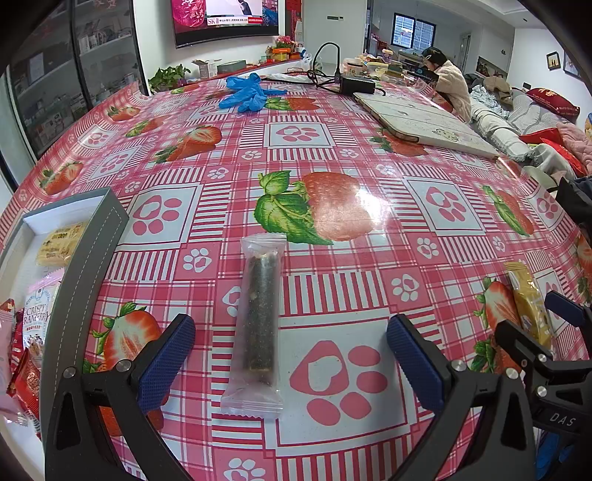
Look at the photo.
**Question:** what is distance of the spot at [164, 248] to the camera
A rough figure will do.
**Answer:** Its depth is about 14 centimetres.

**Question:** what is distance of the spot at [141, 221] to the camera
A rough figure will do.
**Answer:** Its depth is about 15 centimetres.

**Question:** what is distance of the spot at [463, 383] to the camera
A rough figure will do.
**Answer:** Its depth is about 5 centimetres.

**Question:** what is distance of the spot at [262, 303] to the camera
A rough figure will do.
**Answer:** Its depth is about 11 centimetres.

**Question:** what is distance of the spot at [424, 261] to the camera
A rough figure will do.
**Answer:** Its depth is about 13 centimetres.

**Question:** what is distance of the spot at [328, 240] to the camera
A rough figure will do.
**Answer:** Its depth is about 14 centimetres.

